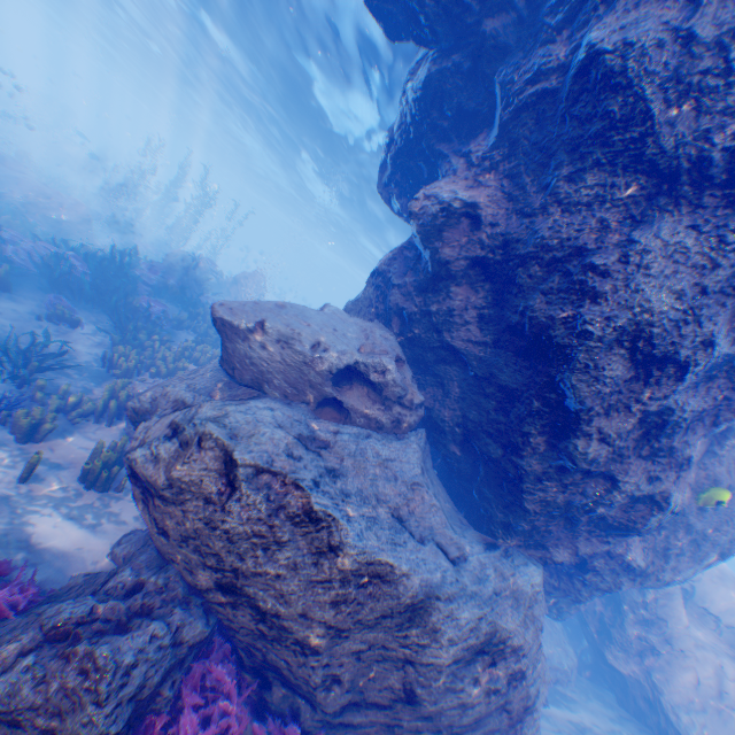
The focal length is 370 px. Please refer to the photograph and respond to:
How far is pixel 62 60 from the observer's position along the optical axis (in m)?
69.2

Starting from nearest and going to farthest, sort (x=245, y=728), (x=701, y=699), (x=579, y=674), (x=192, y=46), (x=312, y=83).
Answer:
(x=245, y=728) < (x=701, y=699) < (x=579, y=674) < (x=312, y=83) < (x=192, y=46)

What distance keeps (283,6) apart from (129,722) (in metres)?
18.8

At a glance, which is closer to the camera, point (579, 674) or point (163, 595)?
point (163, 595)

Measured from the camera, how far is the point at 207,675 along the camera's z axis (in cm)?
465

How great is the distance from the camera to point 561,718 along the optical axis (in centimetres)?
918

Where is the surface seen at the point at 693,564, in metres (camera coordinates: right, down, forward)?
(7.50, 4.54, 8.47)

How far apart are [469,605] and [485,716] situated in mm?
1935

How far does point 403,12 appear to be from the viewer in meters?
6.58

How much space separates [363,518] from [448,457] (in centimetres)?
337

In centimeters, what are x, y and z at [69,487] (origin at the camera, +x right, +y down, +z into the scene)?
(-510, 205, 629)

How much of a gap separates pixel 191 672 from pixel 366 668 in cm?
218

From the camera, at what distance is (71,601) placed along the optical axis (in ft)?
12.7

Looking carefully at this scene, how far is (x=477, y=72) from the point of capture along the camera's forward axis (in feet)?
19.9

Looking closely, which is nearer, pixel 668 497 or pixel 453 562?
pixel 453 562

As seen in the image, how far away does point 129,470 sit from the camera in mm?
4676

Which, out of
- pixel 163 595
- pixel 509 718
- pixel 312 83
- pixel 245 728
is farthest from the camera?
pixel 312 83

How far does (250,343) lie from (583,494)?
19.8ft

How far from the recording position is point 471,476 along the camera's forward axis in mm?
7496

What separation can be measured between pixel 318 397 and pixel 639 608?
11.3 metres

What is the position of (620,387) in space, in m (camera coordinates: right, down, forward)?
(3.35, 0.27, 4.86)

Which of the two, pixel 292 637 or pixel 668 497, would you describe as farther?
pixel 668 497

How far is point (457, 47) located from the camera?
6.16m
